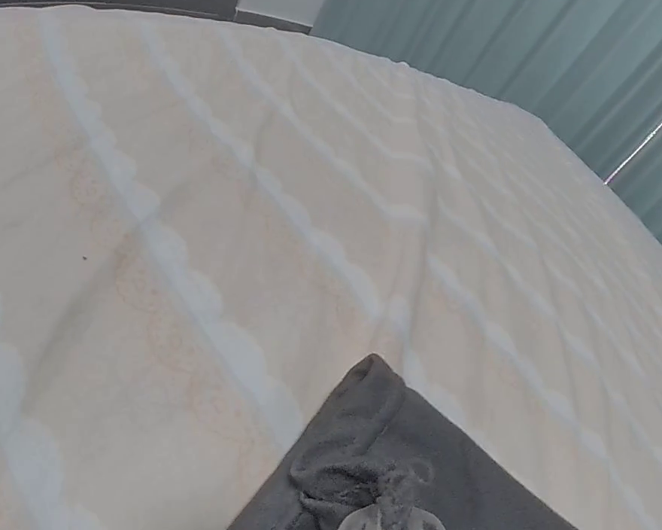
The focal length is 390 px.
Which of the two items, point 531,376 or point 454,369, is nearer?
point 454,369

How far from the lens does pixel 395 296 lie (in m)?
0.205

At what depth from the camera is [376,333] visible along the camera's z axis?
18.0cm

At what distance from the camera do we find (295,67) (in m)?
0.387

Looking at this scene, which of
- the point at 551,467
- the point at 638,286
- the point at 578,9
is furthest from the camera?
the point at 578,9

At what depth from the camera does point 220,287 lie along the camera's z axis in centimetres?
16.2

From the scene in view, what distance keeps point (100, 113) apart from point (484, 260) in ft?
0.898

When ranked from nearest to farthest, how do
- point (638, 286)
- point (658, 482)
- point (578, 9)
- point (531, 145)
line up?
point (658, 482) → point (638, 286) → point (531, 145) → point (578, 9)

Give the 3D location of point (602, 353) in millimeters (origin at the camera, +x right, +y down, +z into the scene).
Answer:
(227, 70, 273)

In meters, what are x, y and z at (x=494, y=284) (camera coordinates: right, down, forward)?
(0.116, 0.012, 0.264)

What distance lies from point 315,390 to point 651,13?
69.21 inches

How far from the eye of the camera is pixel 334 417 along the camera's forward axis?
0.438ft

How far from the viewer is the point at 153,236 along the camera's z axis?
166 mm

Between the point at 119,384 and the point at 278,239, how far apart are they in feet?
0.344

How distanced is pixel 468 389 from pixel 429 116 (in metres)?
0.412

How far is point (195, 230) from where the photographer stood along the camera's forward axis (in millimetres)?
178

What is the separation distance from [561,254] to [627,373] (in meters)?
0.149

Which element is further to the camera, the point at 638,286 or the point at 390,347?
the point at 638,286

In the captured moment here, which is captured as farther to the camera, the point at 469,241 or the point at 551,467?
the point at 469,241

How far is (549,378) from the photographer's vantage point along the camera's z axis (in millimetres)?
217

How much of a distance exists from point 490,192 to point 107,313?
1.237 ft

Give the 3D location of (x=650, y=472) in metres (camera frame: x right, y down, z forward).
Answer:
(0.226, 0.145, 0.196)

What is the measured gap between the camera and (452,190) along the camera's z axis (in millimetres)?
348
